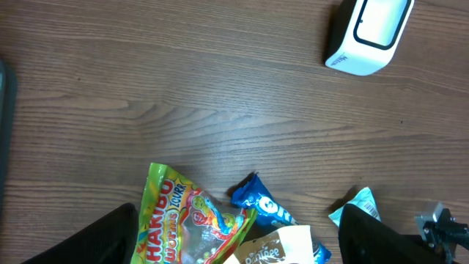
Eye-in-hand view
Give the along-axis distance from the fingertip plane to the white barcode scanner @ 370,21.
A) 551 millimetres
B) 315 millimetres
B) 315 millimetres
Give the along-axis distance from the fingertip plane to the teal packet @ 362,201.
A) 241 millimetres
B) 804 millimetres
C) 132 millimetres
D) 440 millimetres
A) 241 millimetres
Give the along-axis distance from the fingertip plane to the blue Oreo pack @ 251,197.
A) 200 millimetres
B) 126 millimetres
A) 200 millimetres
